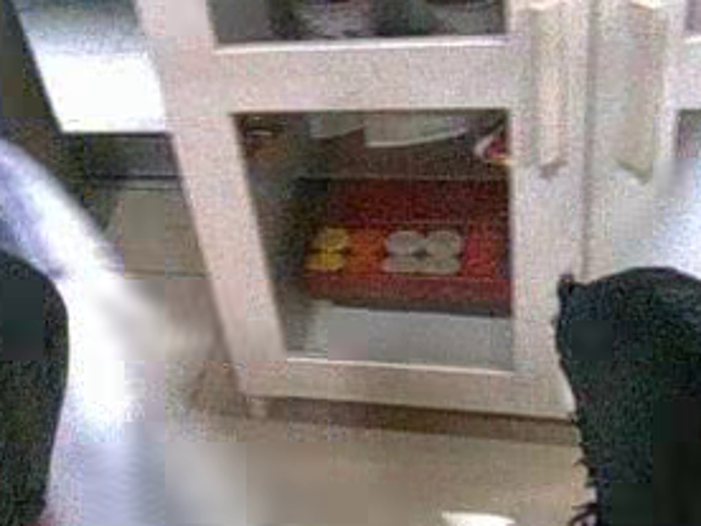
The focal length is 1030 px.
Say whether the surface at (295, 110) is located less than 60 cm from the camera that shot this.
No
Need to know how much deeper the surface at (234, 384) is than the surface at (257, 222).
About 23.3 cm
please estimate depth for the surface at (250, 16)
About 85.7 cm
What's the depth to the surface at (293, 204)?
About 102.7 cm
